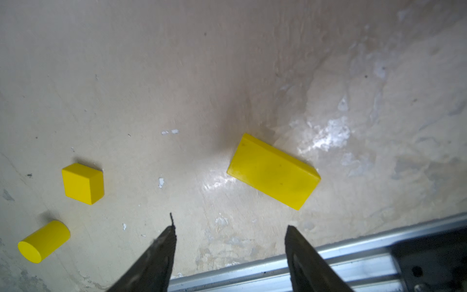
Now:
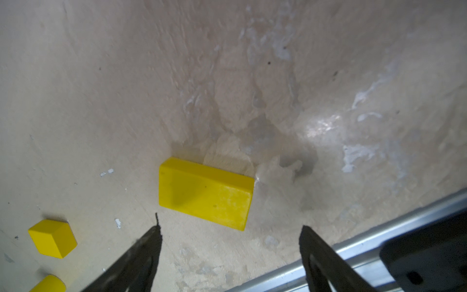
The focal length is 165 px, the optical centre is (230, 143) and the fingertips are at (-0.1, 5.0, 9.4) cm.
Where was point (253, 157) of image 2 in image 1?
[321, 150]
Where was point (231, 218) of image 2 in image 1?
[292, 197]
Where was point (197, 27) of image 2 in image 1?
[316, 27]
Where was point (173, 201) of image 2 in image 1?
[243, 171]
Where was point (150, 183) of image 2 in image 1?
[213, 152]
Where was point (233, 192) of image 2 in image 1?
[303, 174]
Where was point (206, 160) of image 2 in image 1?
[277, 143]
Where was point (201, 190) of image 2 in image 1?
[274, 168]
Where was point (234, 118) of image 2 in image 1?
[317, 114]
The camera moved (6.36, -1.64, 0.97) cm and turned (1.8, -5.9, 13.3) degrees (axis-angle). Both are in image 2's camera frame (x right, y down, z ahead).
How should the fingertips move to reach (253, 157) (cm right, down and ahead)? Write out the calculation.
Same point in image 1: (321, 150)
Lens distortion: small
Without the rotation = (321, 150) rotated by (-1.8, 5.9, -13.3) degrees = (344, 131)
Parallax in x = 344 − 253 = 91 px
Pixels from centre = 344 − 230 = 114 px
Depth = (focal length × move right − pixels from centre × move ahead) ÷ parallax = (165 × 6.36 − 114 × 0.97) ÷ 91 = (1049.4 − 110.58) ÷ 91 = 938.82 ÷ 91 = 10.3 cm
Right of the camera = (x − centre x) × depth ÷ focal length = (253 − 230) × 10.3 ÷ 165 = 1.4 cm
Down from the camera = (y − centre y) × depth ÷ focal length = (157 − 143) × 10.3 ÷ 165 = 0.9 cm
From the fingertips = (right, down, depth) − fingertips = (1.4, 0.9, 10.3) − (-0.1, 5.0, 9.4) = (1.5, -4.1, 0.9) cm
Would closing now pinch that exact spot? no
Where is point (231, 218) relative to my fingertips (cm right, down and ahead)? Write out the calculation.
Same point in image 1: (292, 197)
Lens distortion: small
Without the rotation = (292, 197) rotated by (-1.8, 5.9, -13.3) degrees = (325, 187)
Parallax in x = 325 − 231 = 94 px
Pixels from centre = 325 − 230 = 95 px
Depth = (focal length × move right − pixels from centre × move ahead) ÷ parallax = (165 × 6.36 − 95 × 0.97) ÷ 94 = (1049.4 − 92.15) ÷ 94 = 957.25 ÷ 94 = 10.2 cm
Right of the camera ≈ 0.1 cm
Down from the camera ≈ 4.3 cm
From the fingertips = (right, down, depth) − fingertips = (0.1, 4.3, 10.2) − (-0.1, 5.0, 9.4) = (0.2, -0.7, 0.8) cm
Would closing now pinch that exact spot? maybe
